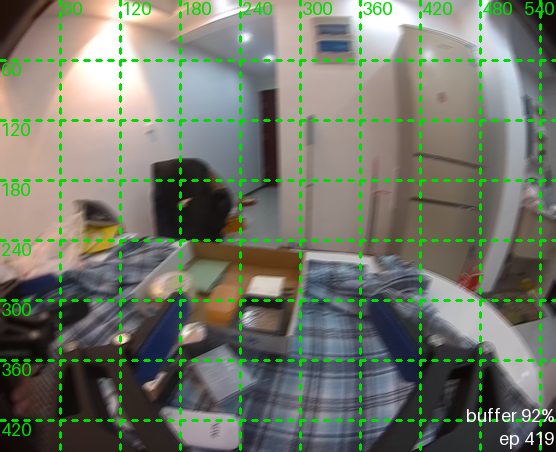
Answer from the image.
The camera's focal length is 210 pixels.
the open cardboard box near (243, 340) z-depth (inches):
8.8
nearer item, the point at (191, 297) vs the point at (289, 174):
point at (191, 297)
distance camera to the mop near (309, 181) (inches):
63.5
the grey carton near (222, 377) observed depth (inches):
6.9
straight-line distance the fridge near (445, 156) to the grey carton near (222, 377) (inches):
51.0
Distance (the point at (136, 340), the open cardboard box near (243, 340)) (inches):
7.3
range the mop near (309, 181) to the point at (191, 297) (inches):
57.9
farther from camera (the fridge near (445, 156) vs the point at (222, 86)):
point at (222, 86)
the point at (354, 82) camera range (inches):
48.4
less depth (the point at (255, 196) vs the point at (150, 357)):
point at (150, 357)
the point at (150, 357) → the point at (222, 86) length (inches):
138.5
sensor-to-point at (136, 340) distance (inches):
2.4
